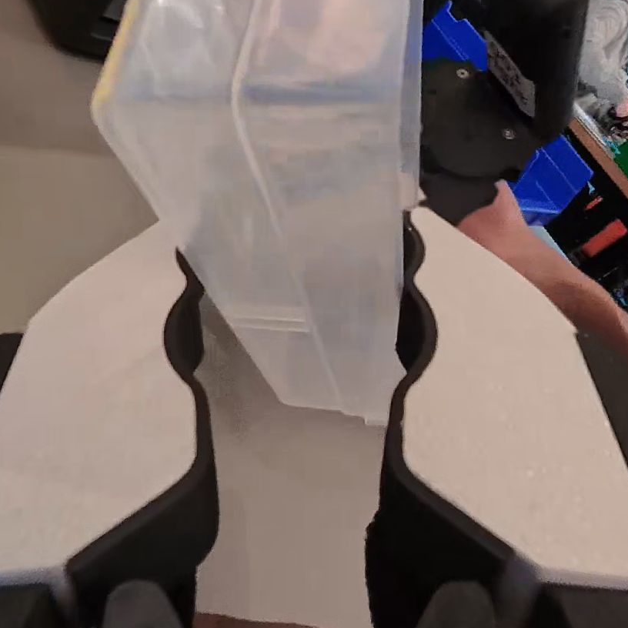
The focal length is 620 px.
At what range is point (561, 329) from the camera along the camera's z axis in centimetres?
9.4

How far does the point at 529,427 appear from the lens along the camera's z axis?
3.09 inches

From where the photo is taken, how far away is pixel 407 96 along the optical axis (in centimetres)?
15.0

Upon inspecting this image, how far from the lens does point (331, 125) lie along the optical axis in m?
0.075

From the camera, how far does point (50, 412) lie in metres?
0.080

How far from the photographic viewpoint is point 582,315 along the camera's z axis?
354mm

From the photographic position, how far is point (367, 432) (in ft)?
1.012
